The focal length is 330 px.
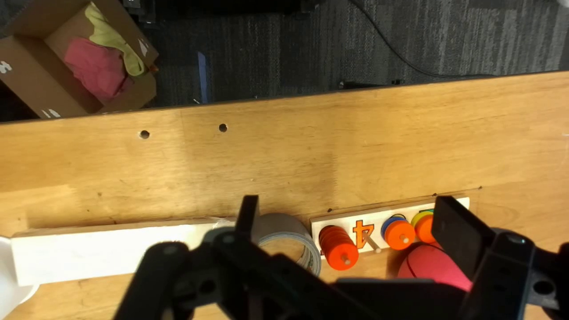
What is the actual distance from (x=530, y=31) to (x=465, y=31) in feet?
1.06

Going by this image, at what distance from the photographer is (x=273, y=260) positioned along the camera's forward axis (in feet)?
0.31

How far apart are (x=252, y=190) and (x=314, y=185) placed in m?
0.07

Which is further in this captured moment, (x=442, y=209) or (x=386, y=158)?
(x=386, y=158)

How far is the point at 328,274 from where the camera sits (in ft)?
1.42

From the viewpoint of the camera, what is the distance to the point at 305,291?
0.273 ft

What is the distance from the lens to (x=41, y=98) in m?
0.89

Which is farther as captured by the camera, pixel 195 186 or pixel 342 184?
pixel 342 184

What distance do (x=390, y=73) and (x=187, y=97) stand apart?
803 mm

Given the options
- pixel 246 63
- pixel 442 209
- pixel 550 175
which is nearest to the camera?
pixel 442 209

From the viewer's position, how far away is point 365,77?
4.266 feet

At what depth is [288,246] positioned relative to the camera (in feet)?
1.34

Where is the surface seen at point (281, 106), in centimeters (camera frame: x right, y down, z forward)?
(-0.5, -6.0, 35.8)

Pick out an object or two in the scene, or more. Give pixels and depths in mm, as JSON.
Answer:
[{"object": "ball", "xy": [433, 266], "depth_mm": 370}]

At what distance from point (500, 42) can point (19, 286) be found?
171.1 centimetres

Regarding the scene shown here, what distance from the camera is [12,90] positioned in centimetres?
86.1

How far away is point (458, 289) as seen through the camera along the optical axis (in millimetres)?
95

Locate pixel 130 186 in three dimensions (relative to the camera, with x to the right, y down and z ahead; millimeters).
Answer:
(-167, 27, 351)
